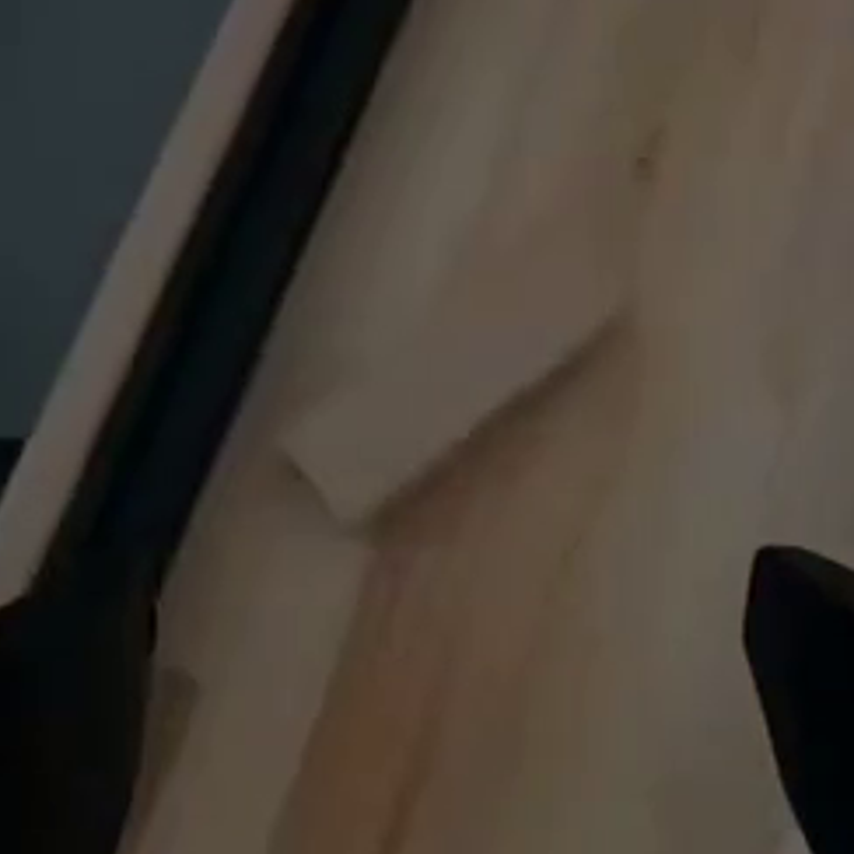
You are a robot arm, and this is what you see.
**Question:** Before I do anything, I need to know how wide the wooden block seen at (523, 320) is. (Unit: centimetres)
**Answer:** I'd say 2.5 cm.

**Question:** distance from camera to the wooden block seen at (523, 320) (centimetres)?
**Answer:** That's 24.2 cm.

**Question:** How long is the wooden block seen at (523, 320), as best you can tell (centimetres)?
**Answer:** Roughly 8.0 cm.

